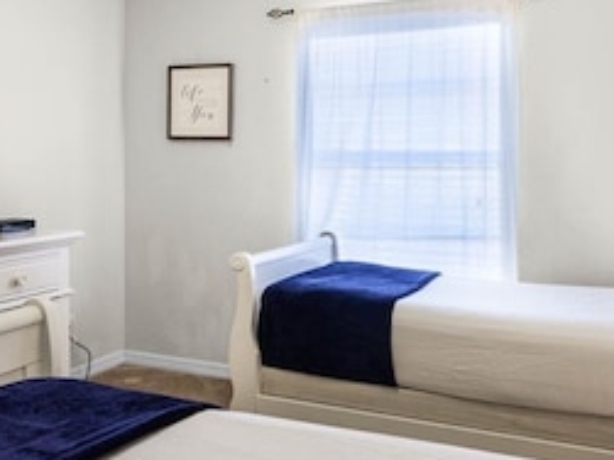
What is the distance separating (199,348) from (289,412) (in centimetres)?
154

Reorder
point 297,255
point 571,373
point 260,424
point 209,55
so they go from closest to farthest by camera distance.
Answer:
point 260,424 < point 571,373 < point 297,255 < point 209,55

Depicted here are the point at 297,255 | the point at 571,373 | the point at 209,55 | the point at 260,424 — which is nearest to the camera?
the point at 260,424

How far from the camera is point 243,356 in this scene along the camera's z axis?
3.12m

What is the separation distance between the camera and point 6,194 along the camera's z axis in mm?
3779

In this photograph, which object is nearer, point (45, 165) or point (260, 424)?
point (260, 424)

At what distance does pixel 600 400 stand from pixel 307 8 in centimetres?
252

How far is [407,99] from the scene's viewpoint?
394 centimetres

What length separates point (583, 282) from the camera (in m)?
3.74

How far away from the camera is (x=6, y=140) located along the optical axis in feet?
12.3

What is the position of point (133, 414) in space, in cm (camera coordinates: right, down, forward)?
(-42, 43, 181)

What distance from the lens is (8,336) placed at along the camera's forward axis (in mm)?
2249

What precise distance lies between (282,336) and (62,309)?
97 centimetres

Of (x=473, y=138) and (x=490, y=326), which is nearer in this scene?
(x=490, y=326)

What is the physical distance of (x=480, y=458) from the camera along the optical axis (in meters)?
1.65

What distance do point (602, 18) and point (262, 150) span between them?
1.88 metres

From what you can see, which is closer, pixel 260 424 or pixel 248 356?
pixel 260 424

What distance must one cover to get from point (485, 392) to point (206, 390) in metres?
1.90

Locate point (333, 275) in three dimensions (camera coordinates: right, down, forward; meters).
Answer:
(0.11, 0.20, 3.47)

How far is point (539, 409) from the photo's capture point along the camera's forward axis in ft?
9.05

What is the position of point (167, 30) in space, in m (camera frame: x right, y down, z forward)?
(-0.86, -1.23, 4.47)

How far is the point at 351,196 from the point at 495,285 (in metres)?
0.95

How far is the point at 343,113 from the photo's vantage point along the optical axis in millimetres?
4081
